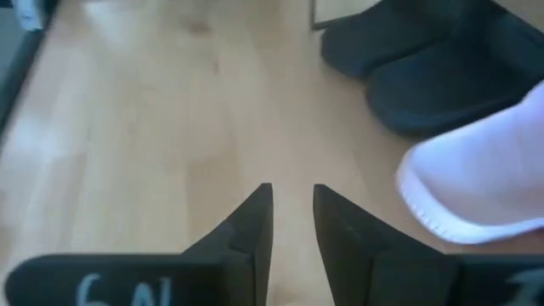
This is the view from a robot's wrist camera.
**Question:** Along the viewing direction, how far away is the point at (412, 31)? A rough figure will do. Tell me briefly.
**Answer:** The point at (412, 31) sits 11 inches from the camera.

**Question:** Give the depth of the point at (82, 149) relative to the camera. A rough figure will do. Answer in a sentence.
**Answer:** From the lens, the point at (82, 149) is about 11 inches away.

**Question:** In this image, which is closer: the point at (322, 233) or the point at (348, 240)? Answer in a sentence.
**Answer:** For the point at (322, 233) versus the point at (348, 240), closer to the camera is the point at (348, 240).

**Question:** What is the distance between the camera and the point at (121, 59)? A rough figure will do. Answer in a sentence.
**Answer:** The picture puts the point at (121, 59) at a depth of 14 inches.

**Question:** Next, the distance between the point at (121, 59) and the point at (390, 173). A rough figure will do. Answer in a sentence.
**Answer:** As the crow flies, the point at (121, 59) to the point at (390, 173) is 13 inches.

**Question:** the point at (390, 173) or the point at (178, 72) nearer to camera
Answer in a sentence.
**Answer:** Depth-wise, of the point at (390, 173) and the point at (178, 72), the nearer is the point at (390, 173).

